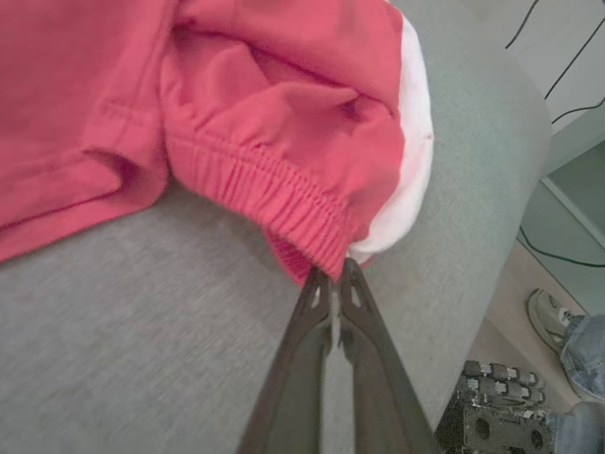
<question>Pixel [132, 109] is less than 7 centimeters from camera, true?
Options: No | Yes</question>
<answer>No</answer>
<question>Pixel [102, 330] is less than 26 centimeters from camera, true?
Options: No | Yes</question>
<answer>Yes</answer>
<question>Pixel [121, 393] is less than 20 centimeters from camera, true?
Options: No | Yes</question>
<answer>Yes</answer>
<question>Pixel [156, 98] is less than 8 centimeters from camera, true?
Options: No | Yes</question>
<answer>No</answer>
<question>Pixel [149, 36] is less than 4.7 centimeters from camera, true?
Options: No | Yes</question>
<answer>No</answer>
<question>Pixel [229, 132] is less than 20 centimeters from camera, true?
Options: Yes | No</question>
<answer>Yes</answer>
